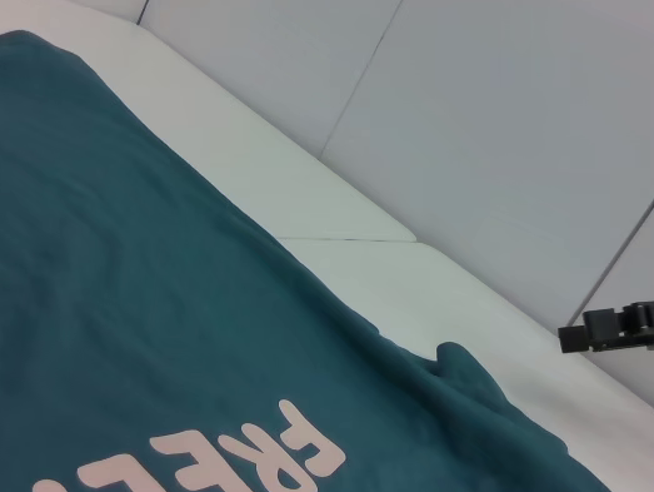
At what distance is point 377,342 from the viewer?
1.676 ft

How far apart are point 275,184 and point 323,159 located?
8.39 inches

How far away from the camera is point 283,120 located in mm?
1019

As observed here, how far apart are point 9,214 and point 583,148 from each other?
0.587 metres

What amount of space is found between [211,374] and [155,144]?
1.067 feet

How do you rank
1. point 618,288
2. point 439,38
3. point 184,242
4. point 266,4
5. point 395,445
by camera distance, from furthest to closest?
1. point 266,4
2. point 439,38
3. point 618,288
4. point 184,242
5. point 395,445

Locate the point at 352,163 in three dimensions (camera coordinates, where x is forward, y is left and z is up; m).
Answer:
(0.962, -0.032, 0.105)

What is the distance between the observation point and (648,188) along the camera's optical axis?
2.534 ft

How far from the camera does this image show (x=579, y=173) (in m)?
0.808

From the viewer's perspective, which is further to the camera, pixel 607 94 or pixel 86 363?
pixel 607 94

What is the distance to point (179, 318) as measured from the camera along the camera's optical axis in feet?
1.433

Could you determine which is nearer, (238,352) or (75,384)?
(75,384)

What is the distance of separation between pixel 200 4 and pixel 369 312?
66.1 centimetres

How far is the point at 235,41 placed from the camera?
1058mm

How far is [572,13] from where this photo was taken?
31.89 inches

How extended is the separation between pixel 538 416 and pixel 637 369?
9.40 inches

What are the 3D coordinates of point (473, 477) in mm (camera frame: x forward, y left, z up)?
(443, -84, -133)

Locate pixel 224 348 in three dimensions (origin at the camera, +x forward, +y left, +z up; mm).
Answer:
(433, 58, -58)

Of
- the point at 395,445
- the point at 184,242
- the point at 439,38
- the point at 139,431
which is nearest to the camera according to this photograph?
the point at 139,431

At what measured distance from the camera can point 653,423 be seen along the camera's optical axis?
2.389ft

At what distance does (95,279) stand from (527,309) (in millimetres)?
543

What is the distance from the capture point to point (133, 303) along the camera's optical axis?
1.396 feet

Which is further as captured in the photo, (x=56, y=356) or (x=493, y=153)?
(x=493, y=153)
